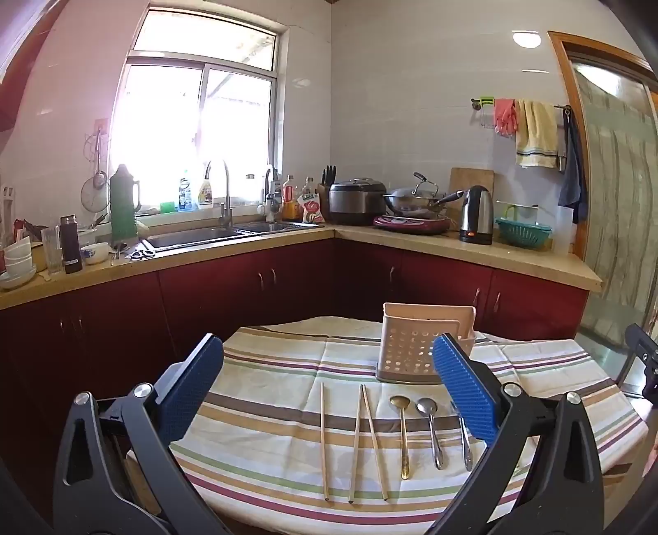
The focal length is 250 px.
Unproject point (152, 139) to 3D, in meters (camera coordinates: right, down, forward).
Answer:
(-0.961, -0.687, 1.006)

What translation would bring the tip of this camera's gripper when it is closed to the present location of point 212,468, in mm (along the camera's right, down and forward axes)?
(-161, 246, 108)

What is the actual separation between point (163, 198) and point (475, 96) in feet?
5.916

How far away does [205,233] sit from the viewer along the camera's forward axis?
1134 millimetres

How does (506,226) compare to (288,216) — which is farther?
(288,216)

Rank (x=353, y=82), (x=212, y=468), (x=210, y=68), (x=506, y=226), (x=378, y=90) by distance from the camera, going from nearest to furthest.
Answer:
1. (x=212, y=468)
2. (x=506, y=226)
3. (x=210, y=68)
4. (x=378, y=90)
5. (x=353, y=82)

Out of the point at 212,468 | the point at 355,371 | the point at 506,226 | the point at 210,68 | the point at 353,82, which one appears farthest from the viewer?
the point at 353,82

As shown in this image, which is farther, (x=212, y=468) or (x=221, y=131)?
(x=221, y=131)

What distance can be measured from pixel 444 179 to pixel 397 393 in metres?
1.243

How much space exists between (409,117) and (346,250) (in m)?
0.969

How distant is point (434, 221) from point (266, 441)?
104.0 cm

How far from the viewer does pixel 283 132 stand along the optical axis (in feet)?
4.931

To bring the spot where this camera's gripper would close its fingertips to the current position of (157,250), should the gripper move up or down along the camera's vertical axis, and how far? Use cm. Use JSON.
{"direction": "up", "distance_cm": 8.4}

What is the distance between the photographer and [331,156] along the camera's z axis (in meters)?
1.820

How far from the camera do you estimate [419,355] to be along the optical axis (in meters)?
0.418

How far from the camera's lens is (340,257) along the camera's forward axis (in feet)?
3.824

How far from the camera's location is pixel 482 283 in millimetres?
733

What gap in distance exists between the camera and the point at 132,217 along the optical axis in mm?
797

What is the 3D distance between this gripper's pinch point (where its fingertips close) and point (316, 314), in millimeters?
1064

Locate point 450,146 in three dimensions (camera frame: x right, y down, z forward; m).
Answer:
(0.687, -0.671, 1.193)

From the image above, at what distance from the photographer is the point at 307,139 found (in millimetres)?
1649

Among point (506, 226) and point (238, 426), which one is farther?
point (506, 226)

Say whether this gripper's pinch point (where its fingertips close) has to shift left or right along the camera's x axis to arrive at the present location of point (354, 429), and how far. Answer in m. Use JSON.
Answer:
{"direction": "right", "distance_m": 0.041}

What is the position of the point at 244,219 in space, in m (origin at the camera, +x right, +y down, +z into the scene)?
(-0.488, -0.268, 1.403)

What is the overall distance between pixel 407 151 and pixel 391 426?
1.476m

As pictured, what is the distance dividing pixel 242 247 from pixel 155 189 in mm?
773

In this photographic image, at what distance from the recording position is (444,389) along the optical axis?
0.409 m
